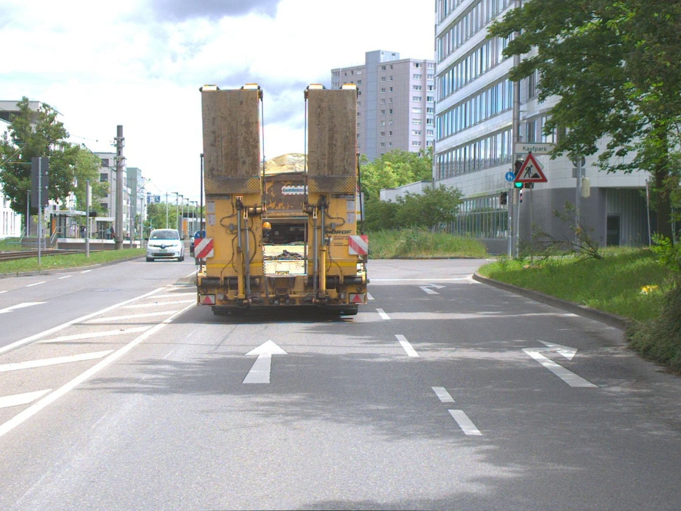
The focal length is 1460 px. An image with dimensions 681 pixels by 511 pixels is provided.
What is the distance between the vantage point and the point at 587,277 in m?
28.7

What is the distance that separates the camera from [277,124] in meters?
21.1

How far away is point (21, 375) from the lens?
13.8 meters

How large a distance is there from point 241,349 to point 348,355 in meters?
1.36

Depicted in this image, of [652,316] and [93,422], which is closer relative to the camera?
[93,422]

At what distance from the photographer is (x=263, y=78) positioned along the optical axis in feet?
68.5

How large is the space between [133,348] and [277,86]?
599 cm

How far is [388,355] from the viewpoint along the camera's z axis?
52.8ft

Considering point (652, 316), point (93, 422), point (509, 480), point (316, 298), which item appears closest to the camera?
point (509, 480)

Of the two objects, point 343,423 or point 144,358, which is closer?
point 343,423

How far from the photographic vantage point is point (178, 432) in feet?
33.8

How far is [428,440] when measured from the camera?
10.2 metres

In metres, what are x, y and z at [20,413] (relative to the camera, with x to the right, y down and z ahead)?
(-2.46, 1.20, 11.15)

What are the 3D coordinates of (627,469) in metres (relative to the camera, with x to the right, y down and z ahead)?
(1.80, 1.33, 9.20)

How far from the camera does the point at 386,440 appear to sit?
33.2 feet

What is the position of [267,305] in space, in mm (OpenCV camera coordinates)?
(-1232, 836, 24433)

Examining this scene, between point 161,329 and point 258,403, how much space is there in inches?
307

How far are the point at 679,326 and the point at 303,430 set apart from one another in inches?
275

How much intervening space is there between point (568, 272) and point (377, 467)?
2162 centimetres

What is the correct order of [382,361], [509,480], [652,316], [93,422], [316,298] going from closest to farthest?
1. [509,480]
2. [93,422]
3. [382,361]
4. [652,316]
5. [316,298]

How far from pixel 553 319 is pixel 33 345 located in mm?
7846

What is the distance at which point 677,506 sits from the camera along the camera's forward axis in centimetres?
806

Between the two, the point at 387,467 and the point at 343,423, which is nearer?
the point at 387,467
